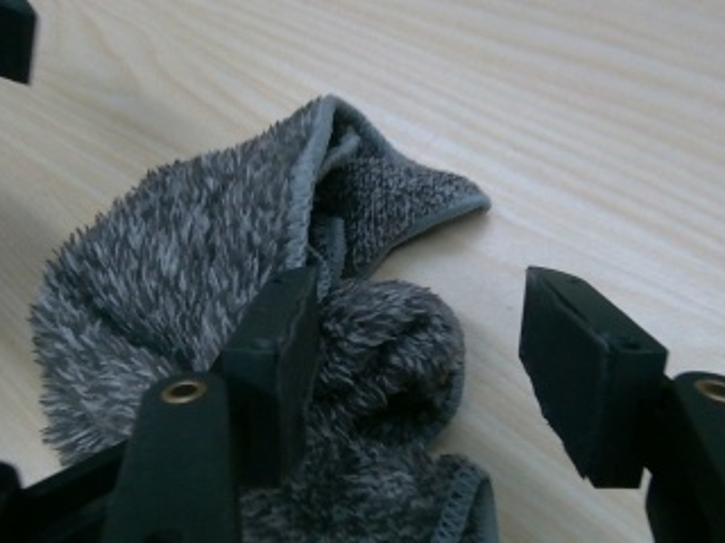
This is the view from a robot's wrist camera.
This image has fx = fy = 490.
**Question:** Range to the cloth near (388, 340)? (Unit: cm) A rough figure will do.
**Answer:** 12 cm.

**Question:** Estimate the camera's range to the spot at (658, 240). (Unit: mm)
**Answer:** It's 159 mm away.

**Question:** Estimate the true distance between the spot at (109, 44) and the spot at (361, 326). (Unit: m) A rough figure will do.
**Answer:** 0.21 m or so.

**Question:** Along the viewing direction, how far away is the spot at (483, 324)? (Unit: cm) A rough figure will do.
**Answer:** About 16 cm from the camera.

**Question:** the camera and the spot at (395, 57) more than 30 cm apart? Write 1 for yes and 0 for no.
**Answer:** 0

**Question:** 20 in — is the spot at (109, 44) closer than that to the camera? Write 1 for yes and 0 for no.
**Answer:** 1

